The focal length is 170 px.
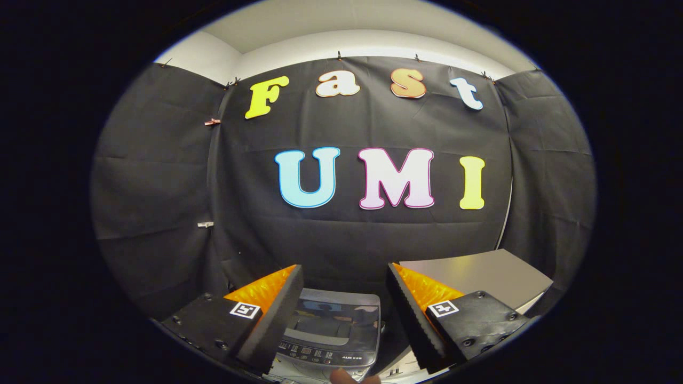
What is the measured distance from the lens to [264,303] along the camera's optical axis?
7.6 centimetres

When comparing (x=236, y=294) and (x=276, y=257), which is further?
(x=276, y=257)

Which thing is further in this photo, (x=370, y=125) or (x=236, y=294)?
(x=370, y=125)

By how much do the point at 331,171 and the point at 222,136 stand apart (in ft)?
1.005

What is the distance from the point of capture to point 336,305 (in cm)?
20.4

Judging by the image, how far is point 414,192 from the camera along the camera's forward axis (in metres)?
0.312

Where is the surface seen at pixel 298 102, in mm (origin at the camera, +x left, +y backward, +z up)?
(106, -321, 244)

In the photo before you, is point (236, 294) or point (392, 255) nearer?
point (236, 294)

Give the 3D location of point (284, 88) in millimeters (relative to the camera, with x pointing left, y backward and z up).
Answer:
(149, -321, 305)

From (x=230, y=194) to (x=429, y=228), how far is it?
0.443 m

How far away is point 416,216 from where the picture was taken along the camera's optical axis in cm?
31.6

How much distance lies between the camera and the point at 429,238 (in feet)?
1.041

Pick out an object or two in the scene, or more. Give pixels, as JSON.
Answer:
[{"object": "person", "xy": [347, 377]}, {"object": "grey box-like cabinet", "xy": [480, 274]}, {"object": "small grey washing machine", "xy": [332, 333]}, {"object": "control panel", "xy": [320, 353]}]

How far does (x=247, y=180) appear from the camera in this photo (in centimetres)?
34.1

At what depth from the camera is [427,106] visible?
29.5 cm

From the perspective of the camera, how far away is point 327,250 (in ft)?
1.132

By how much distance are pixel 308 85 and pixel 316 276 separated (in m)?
0.508

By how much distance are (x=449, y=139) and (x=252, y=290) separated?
40.0cm
